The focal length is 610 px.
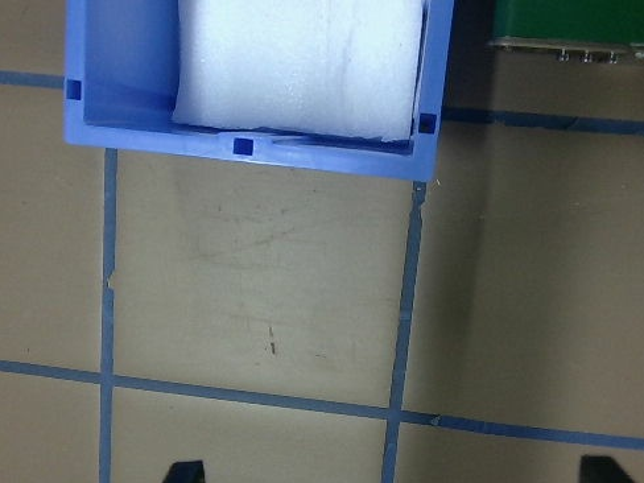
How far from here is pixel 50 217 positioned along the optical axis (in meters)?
0.490

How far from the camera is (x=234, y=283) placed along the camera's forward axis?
1.576 feet

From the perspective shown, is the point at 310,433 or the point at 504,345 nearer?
the point at 504,345

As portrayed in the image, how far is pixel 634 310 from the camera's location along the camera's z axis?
0.444 meters

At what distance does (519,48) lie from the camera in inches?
14.80

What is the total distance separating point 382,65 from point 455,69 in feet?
0.185

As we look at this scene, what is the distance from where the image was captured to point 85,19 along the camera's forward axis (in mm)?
330

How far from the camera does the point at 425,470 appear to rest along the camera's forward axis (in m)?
0.486

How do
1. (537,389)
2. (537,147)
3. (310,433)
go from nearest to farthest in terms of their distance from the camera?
(537,147) → (537,389) → (310,433)

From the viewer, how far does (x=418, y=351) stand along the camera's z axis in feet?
1.543

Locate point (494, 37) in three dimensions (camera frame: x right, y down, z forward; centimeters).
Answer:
(10.5, -12.4, 37.0)

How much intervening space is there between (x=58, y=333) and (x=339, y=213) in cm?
25.3

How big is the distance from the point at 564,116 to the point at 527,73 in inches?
1.59

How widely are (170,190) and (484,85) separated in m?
0.246

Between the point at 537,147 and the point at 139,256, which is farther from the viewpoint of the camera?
the point at 139,256

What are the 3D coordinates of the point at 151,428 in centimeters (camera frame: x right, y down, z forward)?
(-14.2, 15.6, 51.1)

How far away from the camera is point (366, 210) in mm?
457

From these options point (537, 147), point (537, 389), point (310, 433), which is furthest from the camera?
point (310, 433)

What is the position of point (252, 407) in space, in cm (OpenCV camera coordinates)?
(-5.6, 13.5, 49.6)

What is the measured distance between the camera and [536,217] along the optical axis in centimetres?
44.2

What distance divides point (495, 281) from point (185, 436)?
282 mm

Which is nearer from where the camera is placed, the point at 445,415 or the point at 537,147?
the point at 537,147

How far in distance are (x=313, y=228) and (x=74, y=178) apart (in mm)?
191
